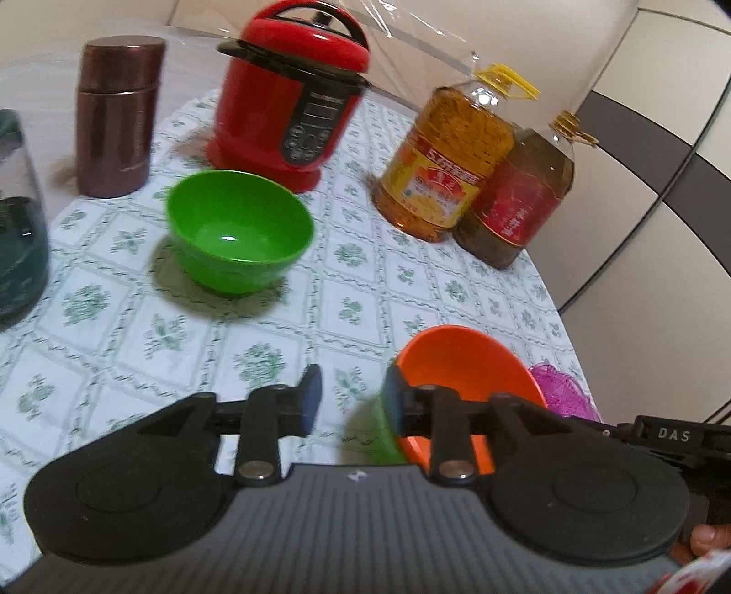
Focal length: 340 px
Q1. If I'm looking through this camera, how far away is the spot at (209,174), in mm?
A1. 325 millimeters.

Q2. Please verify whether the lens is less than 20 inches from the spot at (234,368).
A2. Yes.

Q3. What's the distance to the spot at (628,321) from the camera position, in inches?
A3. 43.3 inches.

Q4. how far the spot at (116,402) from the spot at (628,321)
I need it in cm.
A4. 160.8 centimeters.

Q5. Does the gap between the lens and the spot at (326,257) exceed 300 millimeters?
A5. Yes.

